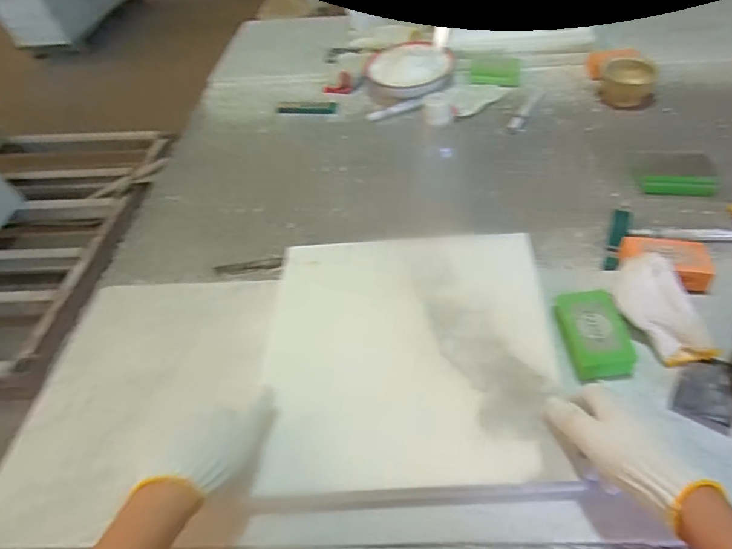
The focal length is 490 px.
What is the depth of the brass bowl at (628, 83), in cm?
85.7
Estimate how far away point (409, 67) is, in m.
0.895
